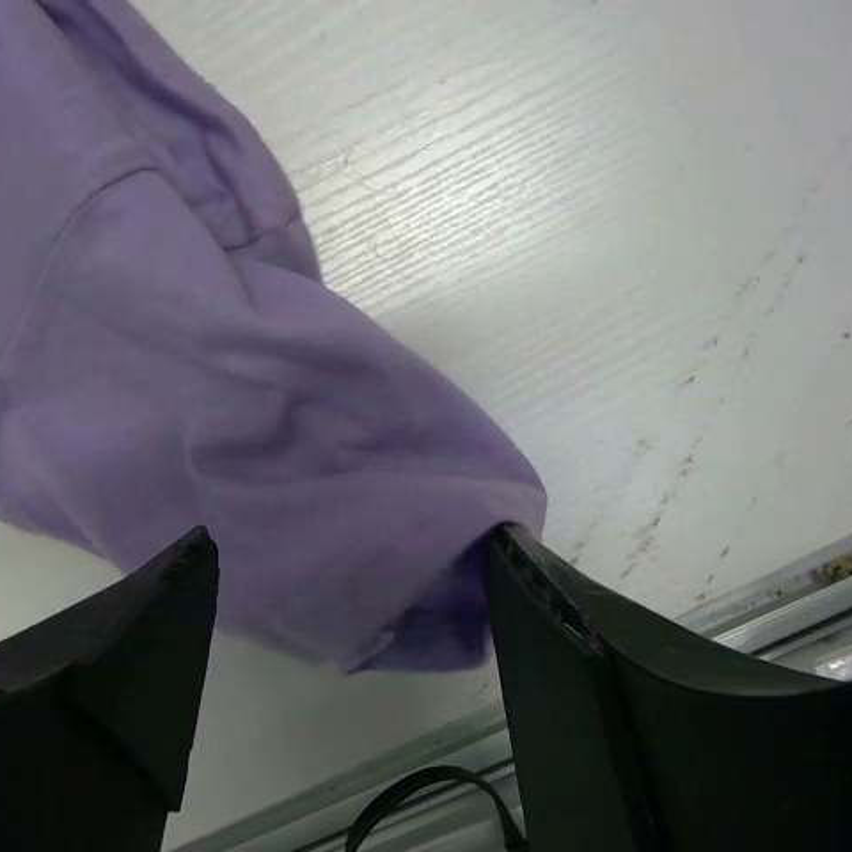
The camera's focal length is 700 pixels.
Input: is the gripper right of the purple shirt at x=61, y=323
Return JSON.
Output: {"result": true}
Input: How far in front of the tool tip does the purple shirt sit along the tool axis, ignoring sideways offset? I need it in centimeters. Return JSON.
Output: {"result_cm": 6.9}
